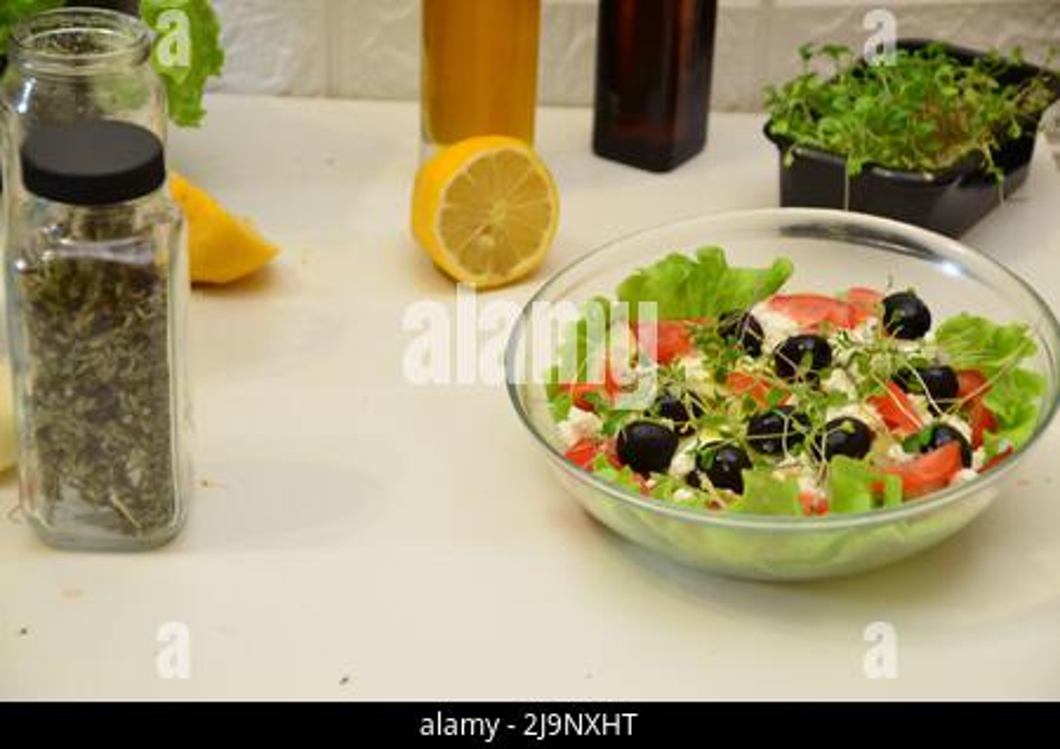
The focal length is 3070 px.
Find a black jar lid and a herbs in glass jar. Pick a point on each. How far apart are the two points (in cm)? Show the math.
Black jar lid: pixel (93, 163), depth ≈ 103.8 cm
Herbs in glass jar: pixel (100, 337), depth ≈ 106.8 cm
Offset in the image plane ≈ 5.9 cm
Depth offset = 106.8 - 103.8 = 3.0 cm
Distance = √(offset in the image plane² + depth offset²) = √(5.9² + 3.0²) = 6.6 cm
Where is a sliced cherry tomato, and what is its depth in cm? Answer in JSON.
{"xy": [816, 309], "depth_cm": 119.5}
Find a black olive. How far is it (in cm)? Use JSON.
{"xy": [776, 429], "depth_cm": 110.7}
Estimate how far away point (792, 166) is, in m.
1.312
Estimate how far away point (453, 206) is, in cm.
127.6
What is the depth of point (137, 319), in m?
1.072
